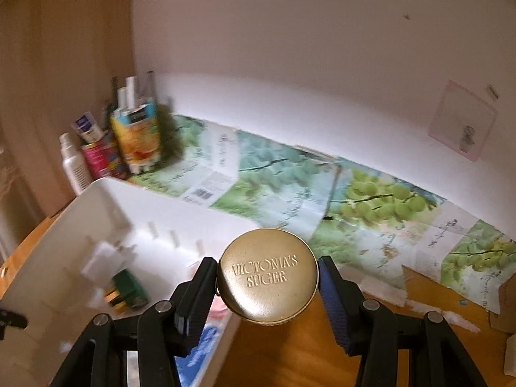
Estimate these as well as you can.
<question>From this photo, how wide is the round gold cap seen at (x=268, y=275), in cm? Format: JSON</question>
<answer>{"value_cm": 5.5}</answer>
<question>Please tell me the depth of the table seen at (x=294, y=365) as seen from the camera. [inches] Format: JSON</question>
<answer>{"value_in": 7.8}</answer>
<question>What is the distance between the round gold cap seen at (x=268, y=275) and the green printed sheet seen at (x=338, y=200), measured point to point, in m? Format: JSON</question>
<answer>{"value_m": 0.252}</answer>
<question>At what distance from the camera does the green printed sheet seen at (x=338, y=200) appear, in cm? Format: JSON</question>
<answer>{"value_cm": 34.0}</answer>
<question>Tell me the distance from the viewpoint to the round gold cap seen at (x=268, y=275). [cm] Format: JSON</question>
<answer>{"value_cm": 11.6}</answer>
